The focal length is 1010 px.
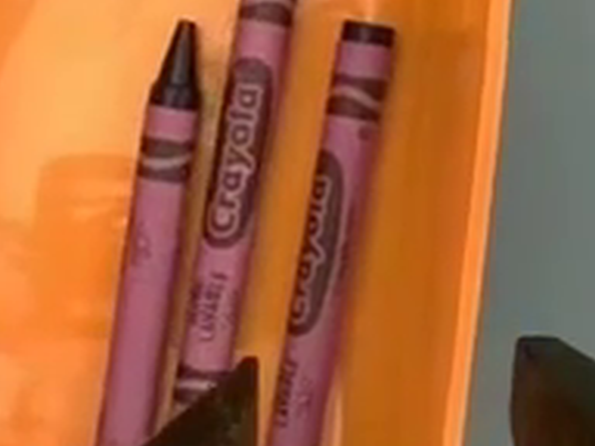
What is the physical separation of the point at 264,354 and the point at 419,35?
0.183 feet

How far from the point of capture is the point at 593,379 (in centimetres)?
9.4

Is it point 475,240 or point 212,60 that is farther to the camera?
point 212,60

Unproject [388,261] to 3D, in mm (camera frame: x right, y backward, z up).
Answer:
(14, -152, -6)

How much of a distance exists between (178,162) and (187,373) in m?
0.03

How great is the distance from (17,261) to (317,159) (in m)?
0.05

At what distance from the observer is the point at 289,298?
15.9cm

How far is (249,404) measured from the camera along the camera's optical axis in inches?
3.48

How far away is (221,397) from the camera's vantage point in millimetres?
88

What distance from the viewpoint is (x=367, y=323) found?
0.15 meters

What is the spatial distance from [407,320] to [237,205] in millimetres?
31

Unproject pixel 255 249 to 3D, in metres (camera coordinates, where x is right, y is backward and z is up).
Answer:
(-0.007, -0.160, -0.004)

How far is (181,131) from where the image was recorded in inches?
5.99

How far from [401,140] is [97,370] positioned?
0.204 ft

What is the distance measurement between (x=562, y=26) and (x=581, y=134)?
18 millimetres

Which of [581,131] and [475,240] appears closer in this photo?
[475,240]

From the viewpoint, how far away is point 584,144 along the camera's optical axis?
0.17 m

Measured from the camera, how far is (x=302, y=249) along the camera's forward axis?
156mm

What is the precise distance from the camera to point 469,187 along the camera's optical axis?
0.12 meters

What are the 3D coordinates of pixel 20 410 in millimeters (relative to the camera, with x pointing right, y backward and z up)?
(-46, -166, -31)
